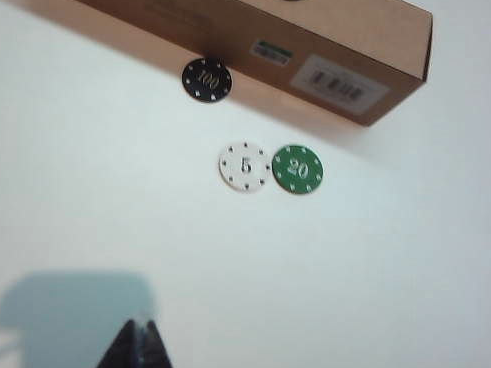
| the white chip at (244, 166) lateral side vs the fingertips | right |
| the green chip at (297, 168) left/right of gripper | right |
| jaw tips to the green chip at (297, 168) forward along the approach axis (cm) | 21.3 |
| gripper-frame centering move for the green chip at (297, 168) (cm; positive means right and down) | 8.8, 10.6 |
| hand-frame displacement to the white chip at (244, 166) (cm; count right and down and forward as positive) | 4.9, 10.1, 20.7 |
